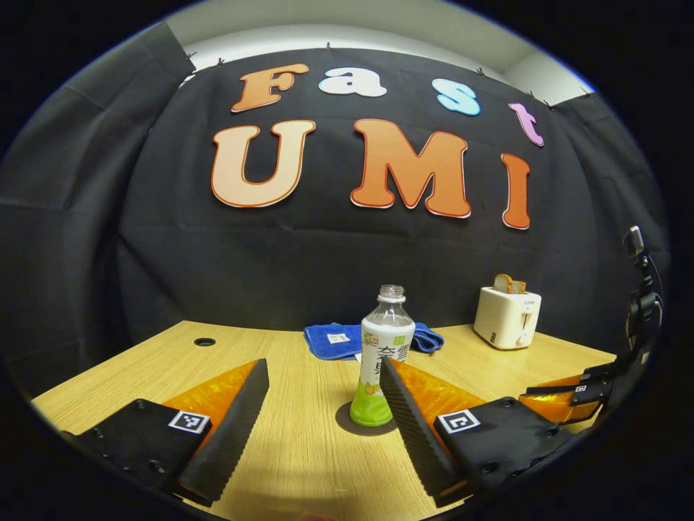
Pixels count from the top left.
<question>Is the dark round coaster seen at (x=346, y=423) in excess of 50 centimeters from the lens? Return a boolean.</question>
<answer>False</answer>
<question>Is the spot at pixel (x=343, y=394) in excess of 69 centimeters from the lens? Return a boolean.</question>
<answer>False</answer>
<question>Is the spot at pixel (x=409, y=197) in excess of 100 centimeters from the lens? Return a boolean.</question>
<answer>False</answer>
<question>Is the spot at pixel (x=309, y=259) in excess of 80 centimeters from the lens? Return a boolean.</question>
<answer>False</answer>
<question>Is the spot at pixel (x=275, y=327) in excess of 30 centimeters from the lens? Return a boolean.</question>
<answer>True</answer>
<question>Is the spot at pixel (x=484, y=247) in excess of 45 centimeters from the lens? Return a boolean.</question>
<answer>True</answer>
